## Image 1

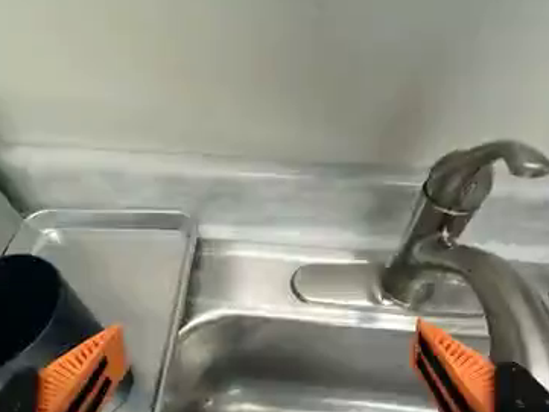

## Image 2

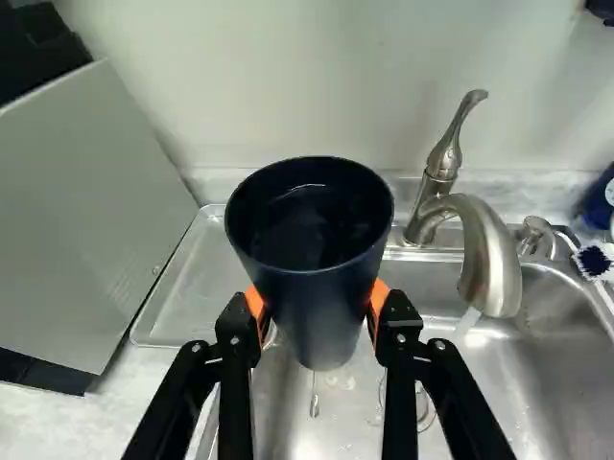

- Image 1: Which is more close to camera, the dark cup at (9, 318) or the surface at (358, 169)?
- The dark cup at (9, 318)
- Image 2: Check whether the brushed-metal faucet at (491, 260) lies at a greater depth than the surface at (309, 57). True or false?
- False
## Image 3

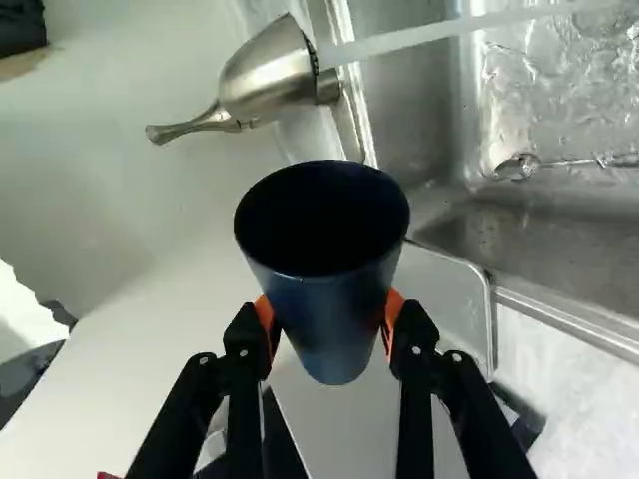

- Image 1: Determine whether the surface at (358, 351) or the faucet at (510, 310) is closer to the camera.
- The faucet at (510, 310)
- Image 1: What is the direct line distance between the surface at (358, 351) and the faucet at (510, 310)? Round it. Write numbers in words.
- Eleven inches
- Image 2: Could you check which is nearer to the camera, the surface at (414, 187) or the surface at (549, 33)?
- The surface at (549, 33)
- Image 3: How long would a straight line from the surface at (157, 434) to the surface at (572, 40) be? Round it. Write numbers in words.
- Twenty-two inches
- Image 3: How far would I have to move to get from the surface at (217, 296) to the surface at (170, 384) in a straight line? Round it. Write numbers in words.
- Eight inches
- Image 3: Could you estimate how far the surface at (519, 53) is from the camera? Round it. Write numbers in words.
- Thirteen inches
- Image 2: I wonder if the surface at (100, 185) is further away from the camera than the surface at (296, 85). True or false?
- False
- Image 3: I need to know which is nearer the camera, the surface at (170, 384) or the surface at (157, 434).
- The surface at (157, 434)
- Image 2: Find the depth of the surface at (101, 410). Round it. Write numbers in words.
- Thirteen inches
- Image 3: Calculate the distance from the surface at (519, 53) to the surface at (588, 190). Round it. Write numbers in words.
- Nine inches
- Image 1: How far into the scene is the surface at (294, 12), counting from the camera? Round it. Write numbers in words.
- Thirteen inches
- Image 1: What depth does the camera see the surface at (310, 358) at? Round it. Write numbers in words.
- Eighteen inches
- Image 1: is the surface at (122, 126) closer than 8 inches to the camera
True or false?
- False
